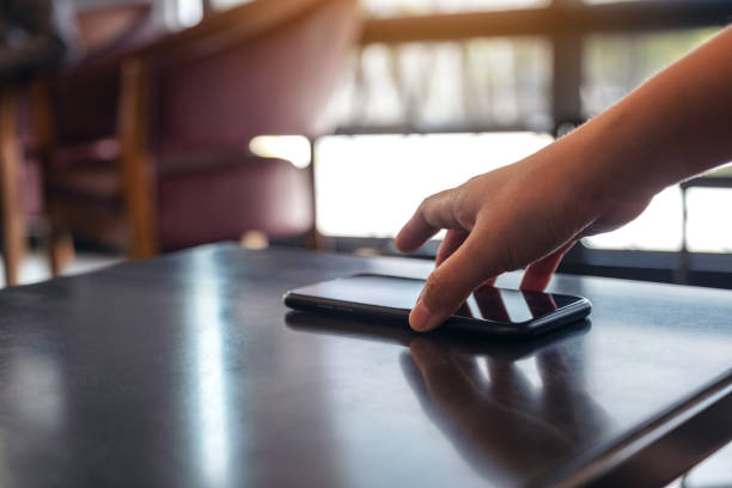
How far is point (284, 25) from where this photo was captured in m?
2.14

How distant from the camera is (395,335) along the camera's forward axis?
59 cm

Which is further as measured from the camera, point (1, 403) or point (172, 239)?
point (172, 239)

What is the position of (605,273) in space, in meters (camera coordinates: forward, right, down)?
(1.78, 0.52, 0.06)

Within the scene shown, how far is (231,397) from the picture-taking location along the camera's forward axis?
46 centimetres

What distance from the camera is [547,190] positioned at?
0.50 metres

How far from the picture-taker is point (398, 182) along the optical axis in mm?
3309

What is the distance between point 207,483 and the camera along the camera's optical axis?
0.35 m

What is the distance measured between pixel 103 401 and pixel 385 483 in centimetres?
20

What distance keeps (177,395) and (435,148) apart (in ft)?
9.08

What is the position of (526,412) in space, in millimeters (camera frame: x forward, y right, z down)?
(419, 83, 86)

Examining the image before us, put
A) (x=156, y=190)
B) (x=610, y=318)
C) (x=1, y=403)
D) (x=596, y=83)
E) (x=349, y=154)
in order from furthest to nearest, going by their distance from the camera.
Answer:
(x=349, y=154) → (x=596, y=83) → (x=156, y=190) → (x=610, y=318) → (x=1, y=403)

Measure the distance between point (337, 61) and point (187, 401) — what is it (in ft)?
6.22

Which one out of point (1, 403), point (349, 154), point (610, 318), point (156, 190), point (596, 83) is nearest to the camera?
point (1, 403)

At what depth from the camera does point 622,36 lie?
8.86 feet

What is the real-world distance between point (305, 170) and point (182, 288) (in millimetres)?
1584

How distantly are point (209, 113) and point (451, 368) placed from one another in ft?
5.54

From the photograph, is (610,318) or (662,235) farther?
(662,235)

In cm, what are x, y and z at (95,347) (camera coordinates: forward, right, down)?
(59, -20, 7)

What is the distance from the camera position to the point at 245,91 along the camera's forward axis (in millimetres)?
2127

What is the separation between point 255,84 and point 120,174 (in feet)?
1.37

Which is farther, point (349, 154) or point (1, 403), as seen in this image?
point (349, 154)

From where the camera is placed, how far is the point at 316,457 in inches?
14.7
